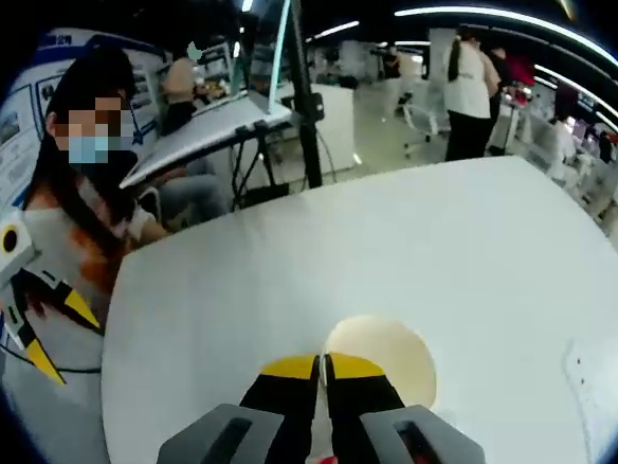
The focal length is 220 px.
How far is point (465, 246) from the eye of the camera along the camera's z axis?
0.253 m

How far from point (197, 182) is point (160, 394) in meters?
1.143

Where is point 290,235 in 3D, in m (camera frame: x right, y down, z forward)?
(-0.025, 0.005, 0.303)

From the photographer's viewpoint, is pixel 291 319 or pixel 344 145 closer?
pixel 291 319

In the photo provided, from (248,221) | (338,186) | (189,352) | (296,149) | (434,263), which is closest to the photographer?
(189,352)

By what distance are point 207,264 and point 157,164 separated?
156 mm

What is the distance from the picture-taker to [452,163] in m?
0.435

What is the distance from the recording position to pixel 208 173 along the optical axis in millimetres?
1361

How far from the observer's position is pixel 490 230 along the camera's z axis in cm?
26.8

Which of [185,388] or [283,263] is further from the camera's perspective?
[283,263]

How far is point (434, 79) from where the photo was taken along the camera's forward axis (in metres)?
2.364

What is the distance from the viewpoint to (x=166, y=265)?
0.944ft

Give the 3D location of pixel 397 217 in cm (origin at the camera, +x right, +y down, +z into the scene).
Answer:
(12.8, -2.2, 30.8)

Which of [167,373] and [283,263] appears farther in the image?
[283,263]

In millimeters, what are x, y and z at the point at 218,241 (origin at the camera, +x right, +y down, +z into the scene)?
(-134, 12, 313)

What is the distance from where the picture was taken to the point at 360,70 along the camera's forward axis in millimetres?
3249

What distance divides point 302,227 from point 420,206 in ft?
0.623

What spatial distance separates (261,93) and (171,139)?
0.186m

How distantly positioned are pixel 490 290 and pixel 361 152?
2.258 meters

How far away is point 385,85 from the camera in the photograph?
2948 millimetres

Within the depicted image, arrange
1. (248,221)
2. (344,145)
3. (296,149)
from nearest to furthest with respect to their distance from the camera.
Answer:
(248,221) < (344,145) < (296,149)

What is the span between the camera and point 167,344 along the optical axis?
0.194 metres

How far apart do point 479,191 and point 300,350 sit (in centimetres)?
42.9
